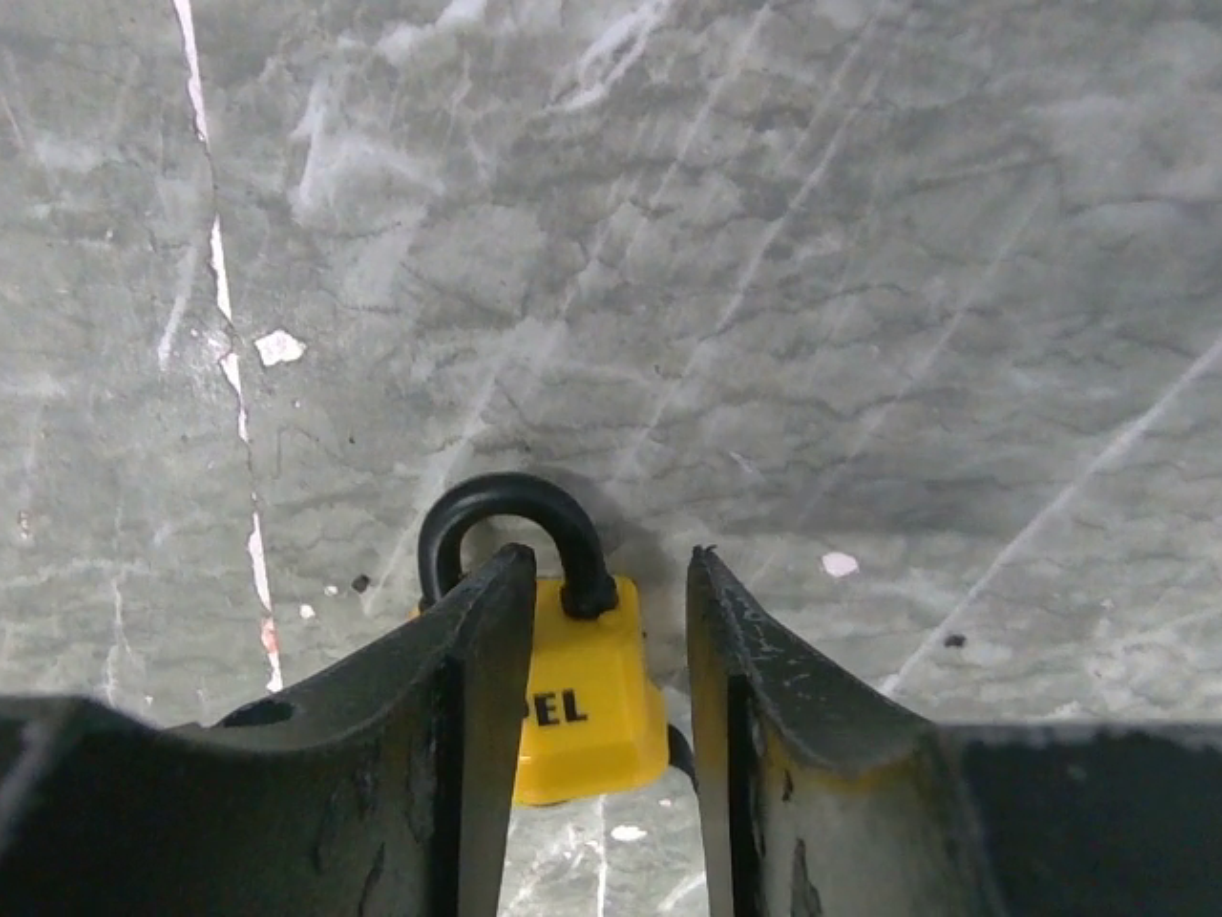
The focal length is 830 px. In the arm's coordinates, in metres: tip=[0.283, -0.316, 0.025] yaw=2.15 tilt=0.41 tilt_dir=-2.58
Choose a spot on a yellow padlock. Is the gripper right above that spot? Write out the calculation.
Yellow padlock: at (592, 715)
Going straight down, the gripper lands at: (610, 541)
Error right in the picture ≈ -0.003 m
Error up in the picture ≈ -0.027 m
Picture right, in the arm's axes = (cos(yaw), sin(yaw)) = (cos(2.15), sin(2.15)) = (-0.547, 0.837)
Picture up, in the arm's axes = (-sin(yaw), cos(yaw)) = (-0.837, -0.547)
Move = error right × picture right + error up × picture up = -0.003 × (-0.547, 0.837) + (-0.027) × (-0.837, -0.547) = (0.024, 0.012) m
New position = tip + move = (0.283, -0.316) + (0.024, 0.012) = (0.307, -0.304) m
Distance to move = √(0.024² + 0.012²) = 0.027 m
Lined up (within 0.02 m)? 0.027 ≥ 0.02, so no
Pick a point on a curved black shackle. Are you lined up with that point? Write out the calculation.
Curved black shackle: at (506, 491)
Going straight down, the gripper lands at: (610, 541)
Error right in the picture ≈ -0.019 m
Error up in the picture ≈ 0.010 m
Picture right, in the arm's axes = (cos(yaw), sin(yaw)) = (cos(2.15), sin(2.15)) = (-0.547, 0.837)
Picture up, in the arm's axes = (-sin(yaw), cos(yaw)) = (-0.837, -0.547)
Move = error right × picture right + error up × picture up = -0.019 × (-0.547, 0.837) + 0.010 × (-0.837, -0.547) = (0.002, -0.021) m
New position = tip + move = (0.283, -0.316) + (0.002, -0.021) = (0.285, -0.337) m
Distance to move = √(0.002² + (-0.021)²) = 0.021 m
Lined up (within 0.02 m)? 0.021 ≥ 0.02, so no
